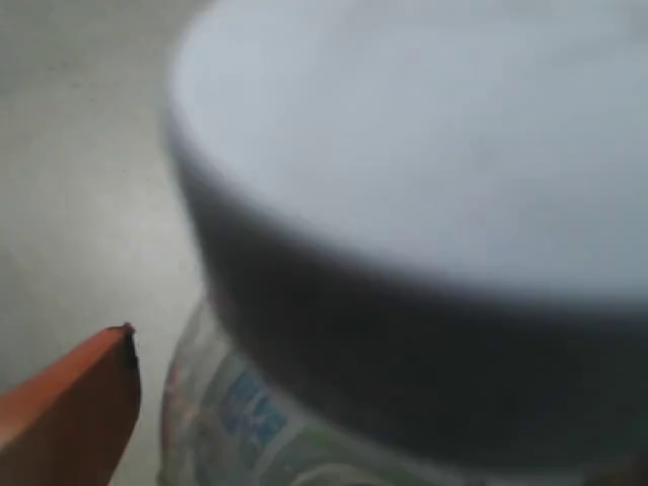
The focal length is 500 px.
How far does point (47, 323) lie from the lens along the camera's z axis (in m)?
0.255

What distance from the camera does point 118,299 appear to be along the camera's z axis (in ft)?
0.869

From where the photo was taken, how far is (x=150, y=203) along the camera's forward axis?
1.006 feet

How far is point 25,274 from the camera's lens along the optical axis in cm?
27.2

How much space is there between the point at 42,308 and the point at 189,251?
0.079 metres

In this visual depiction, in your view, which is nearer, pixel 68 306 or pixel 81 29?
pixel 68 306

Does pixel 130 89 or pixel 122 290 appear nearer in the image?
pixel 122 290

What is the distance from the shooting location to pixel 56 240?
0.943 ft

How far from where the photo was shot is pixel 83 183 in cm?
31.5

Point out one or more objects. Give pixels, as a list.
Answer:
- blurred cap (436,132)
- label (244,415)

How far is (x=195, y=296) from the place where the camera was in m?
0.267

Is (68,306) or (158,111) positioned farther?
(158,111)

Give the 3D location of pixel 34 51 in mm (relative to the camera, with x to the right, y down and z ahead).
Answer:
(-228, -136, 400)

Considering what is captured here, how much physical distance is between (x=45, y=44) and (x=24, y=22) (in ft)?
0.138

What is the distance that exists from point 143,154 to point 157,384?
15.9cm

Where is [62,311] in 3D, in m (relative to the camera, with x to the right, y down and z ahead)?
(-0.134, 0.046, 0.260)

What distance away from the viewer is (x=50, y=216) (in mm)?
298
